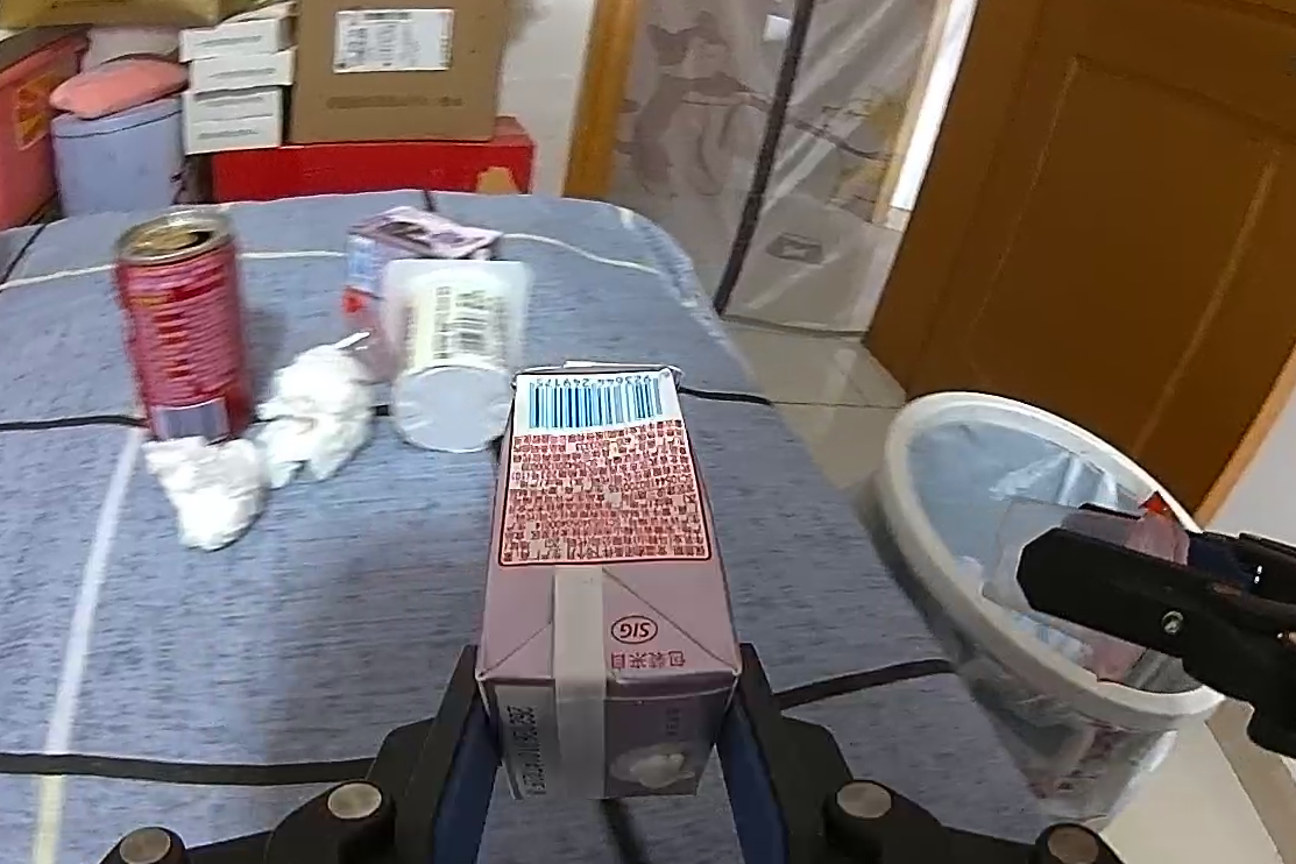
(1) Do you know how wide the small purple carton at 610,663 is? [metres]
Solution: Somewhere near 0.035 metres.
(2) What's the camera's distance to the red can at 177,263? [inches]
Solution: 8.2 inches, roughly.
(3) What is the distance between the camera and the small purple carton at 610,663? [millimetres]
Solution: Depth: 95 millimetres.
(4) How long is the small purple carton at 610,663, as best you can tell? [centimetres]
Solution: Best guess, 7.9 centimetres.
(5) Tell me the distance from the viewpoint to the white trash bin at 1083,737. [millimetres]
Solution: Somewhere near 239 millimetres.
